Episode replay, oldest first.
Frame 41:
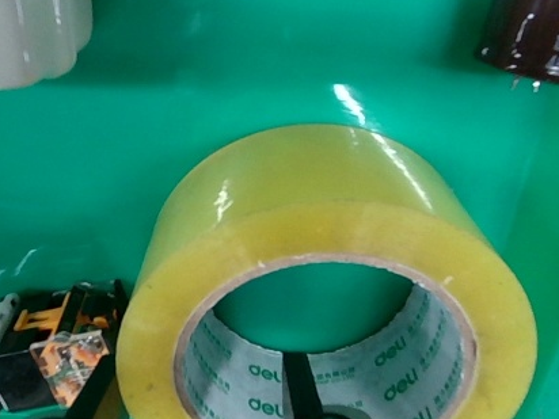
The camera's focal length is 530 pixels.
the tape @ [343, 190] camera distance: 12.2 centimetres
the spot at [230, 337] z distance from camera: 19.4 centimetres
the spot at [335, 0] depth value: 14.1 centimetres
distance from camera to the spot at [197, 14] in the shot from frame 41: 14.0 centimetres
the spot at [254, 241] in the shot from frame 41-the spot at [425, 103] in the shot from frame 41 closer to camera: The spot at [254, 241] in the shot from frame 41
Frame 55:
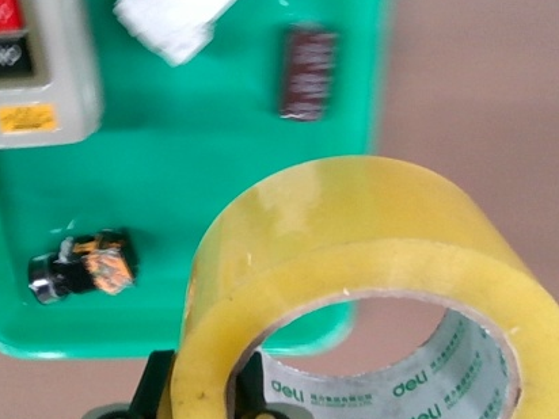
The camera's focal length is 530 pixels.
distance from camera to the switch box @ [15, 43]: 23.9 centimetres
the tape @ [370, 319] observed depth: 41.2 centimetres
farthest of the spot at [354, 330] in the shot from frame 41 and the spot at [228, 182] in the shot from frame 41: The spot at [354, 330] in the shot from frame 41
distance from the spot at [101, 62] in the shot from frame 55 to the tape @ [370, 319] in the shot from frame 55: 26.8 centimetres
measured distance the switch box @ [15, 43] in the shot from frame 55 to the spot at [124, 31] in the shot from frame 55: 6.7 centimetres
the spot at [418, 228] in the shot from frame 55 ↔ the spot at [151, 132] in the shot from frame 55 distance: 23.3 centimetres
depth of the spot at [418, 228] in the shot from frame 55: 12.4 centimetres
